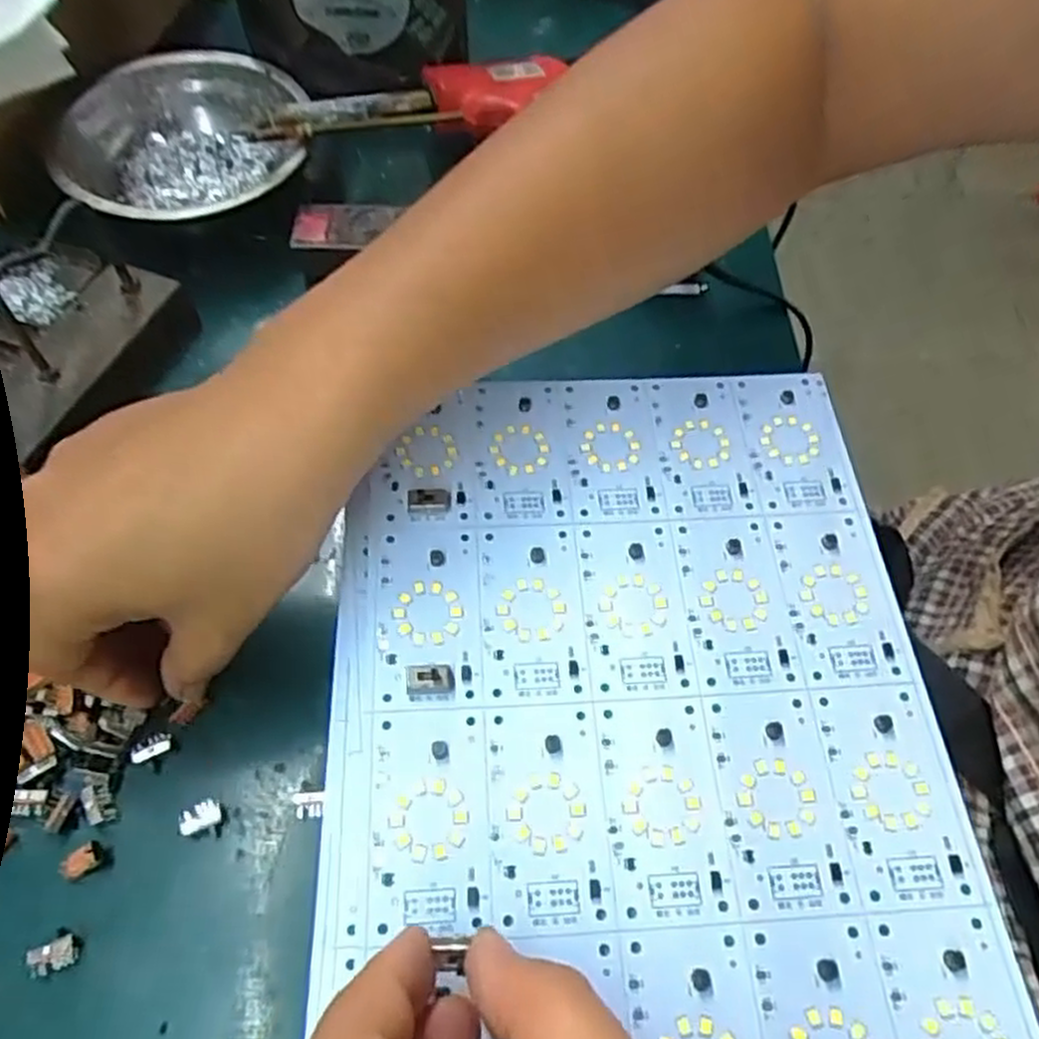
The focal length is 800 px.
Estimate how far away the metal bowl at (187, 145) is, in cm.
40.7
